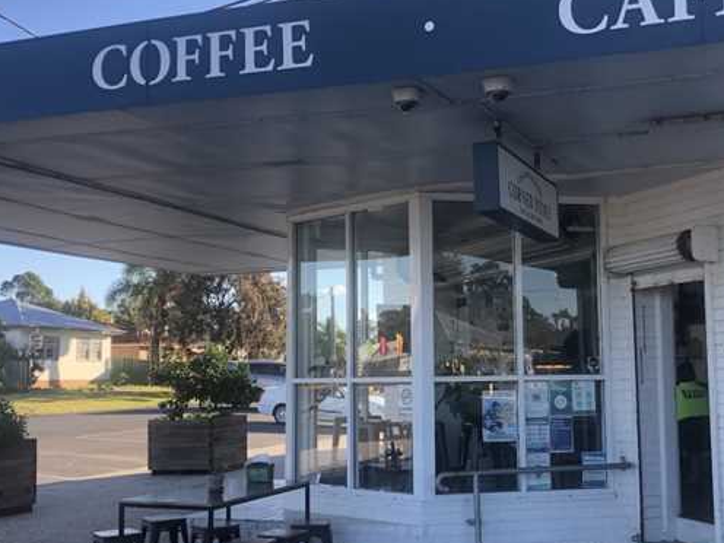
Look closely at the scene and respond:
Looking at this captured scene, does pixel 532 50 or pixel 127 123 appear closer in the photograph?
pixel 532 50

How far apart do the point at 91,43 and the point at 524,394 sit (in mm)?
4261

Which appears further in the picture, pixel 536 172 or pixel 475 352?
pixel 475 352

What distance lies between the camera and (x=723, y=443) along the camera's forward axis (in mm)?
6669

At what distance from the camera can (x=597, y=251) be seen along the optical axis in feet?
26.2

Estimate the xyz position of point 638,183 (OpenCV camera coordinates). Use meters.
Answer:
(2.18, -0.70, 7.38)

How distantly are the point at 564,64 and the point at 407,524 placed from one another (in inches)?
163

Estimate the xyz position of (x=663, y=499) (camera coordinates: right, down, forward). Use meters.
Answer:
(2.42, 1.84, 7.47)

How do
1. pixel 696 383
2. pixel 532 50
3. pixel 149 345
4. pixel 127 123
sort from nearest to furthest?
pixel 532 50 → pixel 127 123 → pixel 696 383 → pixel 149 345

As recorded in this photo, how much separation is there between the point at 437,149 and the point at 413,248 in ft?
4.62

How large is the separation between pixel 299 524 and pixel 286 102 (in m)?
3.53

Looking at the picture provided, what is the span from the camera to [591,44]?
4.61 meters

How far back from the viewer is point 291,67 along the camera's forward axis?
206 inches

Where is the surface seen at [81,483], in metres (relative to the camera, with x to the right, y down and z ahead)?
(-3.98, 3.02, 13.87)

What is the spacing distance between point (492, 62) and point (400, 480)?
4078mm

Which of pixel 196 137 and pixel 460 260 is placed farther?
pixel 460 260

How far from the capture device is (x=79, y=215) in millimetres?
9197

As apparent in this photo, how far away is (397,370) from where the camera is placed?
7912 mm

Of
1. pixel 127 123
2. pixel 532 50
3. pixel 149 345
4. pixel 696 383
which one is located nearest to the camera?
pixel 532 50

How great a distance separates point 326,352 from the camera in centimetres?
854

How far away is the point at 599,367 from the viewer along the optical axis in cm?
786

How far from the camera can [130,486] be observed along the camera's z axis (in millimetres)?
13341

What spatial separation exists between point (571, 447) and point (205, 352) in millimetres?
9431
